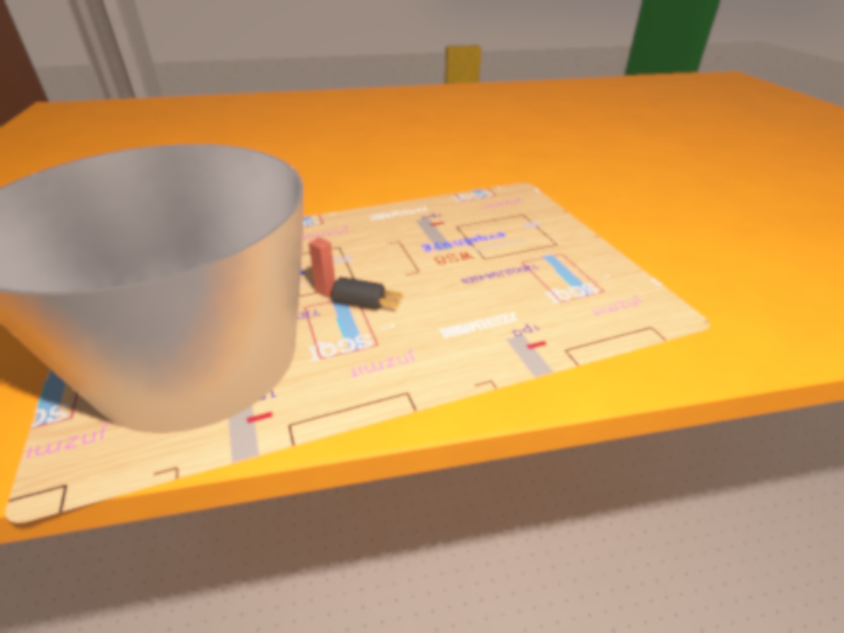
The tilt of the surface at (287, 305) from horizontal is 78 degrees.
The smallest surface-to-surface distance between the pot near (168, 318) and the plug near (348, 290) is 4 centimetres.
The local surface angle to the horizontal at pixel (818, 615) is 0 degrees.
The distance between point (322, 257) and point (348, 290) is 4 centimetres.
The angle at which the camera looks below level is 39 degrees.
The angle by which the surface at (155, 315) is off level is 81 degrees.
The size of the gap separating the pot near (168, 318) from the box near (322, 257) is 3 centimetres.
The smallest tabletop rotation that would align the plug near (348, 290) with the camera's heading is 75 degrees.
